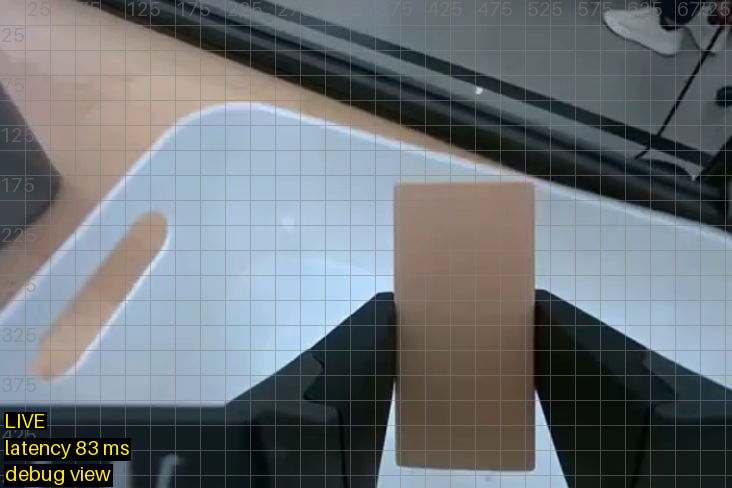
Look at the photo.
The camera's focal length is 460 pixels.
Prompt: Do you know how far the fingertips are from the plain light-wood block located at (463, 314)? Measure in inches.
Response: 0.5 inches

